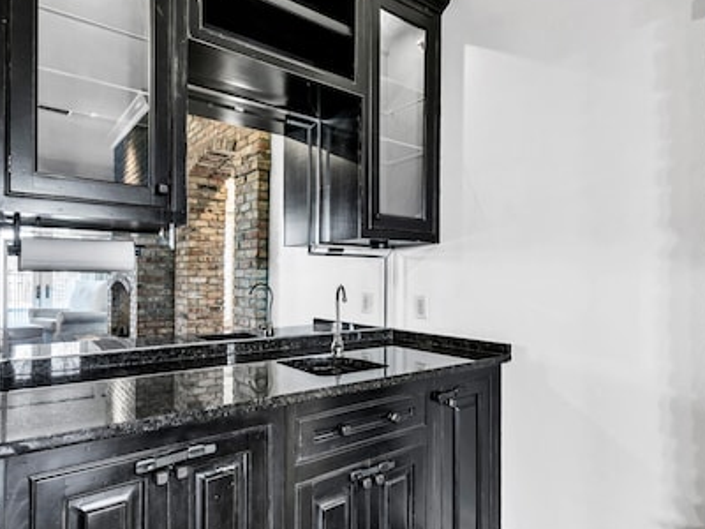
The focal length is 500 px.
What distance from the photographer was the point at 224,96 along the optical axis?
2084 mm

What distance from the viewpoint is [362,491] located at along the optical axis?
166cm

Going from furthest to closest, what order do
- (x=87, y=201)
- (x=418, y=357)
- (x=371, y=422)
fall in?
(x=418, y=357) → (x=371, y=422) → (x=87, y=201)

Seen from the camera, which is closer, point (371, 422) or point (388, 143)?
point (371, 422)

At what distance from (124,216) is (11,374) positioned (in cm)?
61

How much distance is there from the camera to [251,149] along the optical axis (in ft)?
7.70

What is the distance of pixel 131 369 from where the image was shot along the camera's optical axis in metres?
1.68

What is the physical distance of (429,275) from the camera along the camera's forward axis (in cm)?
256

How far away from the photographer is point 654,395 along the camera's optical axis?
5.92 feet

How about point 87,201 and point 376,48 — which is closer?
point 87,201

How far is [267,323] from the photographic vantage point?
2304mm

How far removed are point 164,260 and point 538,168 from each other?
1.57m

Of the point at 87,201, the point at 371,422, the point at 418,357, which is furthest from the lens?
the point at 418,357

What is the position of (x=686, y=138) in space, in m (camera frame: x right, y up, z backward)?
(1.08, 0.41, -1.78)

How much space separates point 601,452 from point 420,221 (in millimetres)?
1209

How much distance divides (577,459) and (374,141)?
1.54 meters

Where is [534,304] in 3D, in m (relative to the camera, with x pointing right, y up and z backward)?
(0.76, -0.17, -2.18)

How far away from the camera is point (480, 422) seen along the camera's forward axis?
7.05 ft

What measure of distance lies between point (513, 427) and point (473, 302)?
581 mm

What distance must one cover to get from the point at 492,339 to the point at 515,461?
1.77 ft

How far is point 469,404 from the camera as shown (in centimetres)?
210

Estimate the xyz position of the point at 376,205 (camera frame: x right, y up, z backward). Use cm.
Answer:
(9, 25, -223)

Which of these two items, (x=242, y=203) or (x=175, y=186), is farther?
(x=242, y=203)
